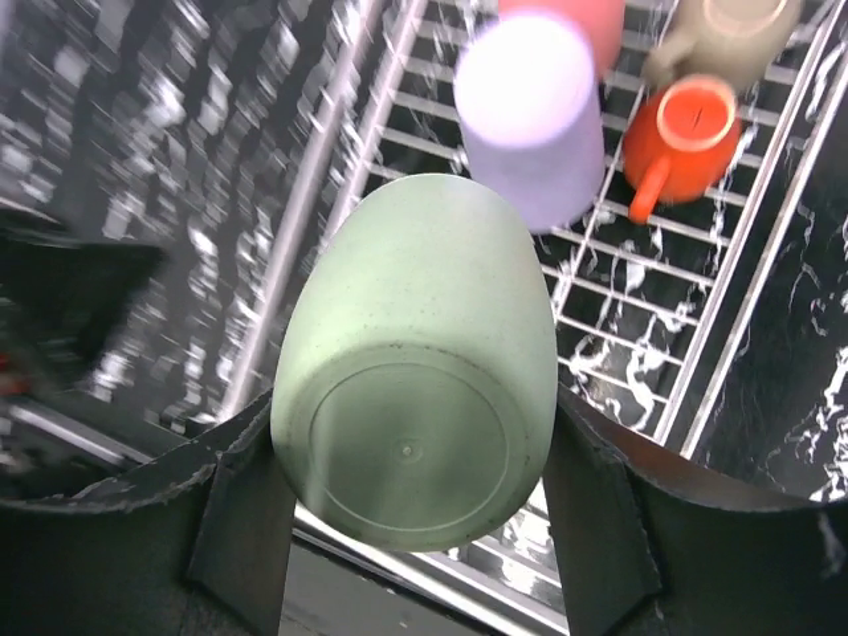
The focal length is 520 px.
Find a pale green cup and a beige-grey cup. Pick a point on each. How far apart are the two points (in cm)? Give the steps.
Pale green cup: pixel (414, 407), depth: about 9.5 cm
Beige-grey cup: pixel (729, 40), depth: about 27.4 cm
Offset in the image plane: about 23.3 cm
Depth offset = 27.4 - 9.5 = 17.9 cm
Total distance = sqrt(offset in the image plane^2 + depth offset^2) = sqrt(23.3^2 + 17.9^2) = 29.4 cm
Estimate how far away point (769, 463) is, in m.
0.351
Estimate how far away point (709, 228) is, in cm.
36.3
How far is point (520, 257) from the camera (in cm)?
12.7
